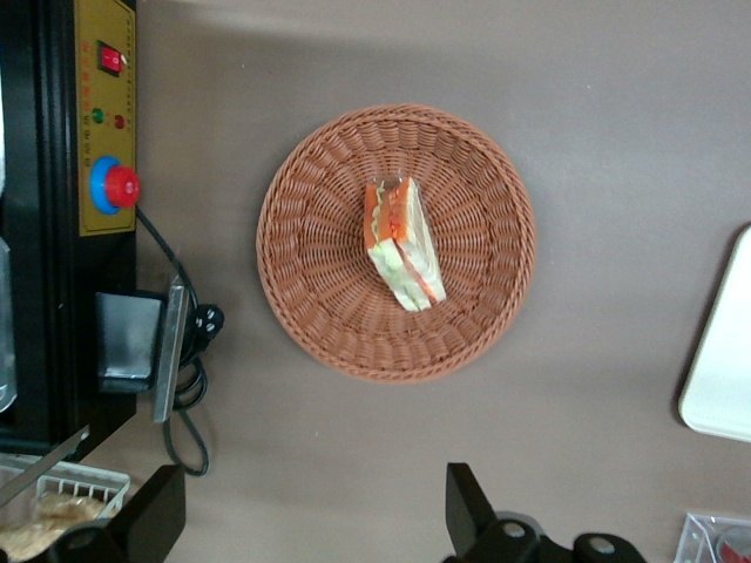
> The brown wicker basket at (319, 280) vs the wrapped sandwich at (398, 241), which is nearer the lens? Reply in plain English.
The wrapped sandwich.
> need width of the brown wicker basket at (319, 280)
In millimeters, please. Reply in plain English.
Somewhere near 292 mm.
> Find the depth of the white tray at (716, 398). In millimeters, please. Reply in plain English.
It's 556 mm away.
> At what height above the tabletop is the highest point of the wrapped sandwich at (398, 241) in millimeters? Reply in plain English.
It reaches 130 mm.
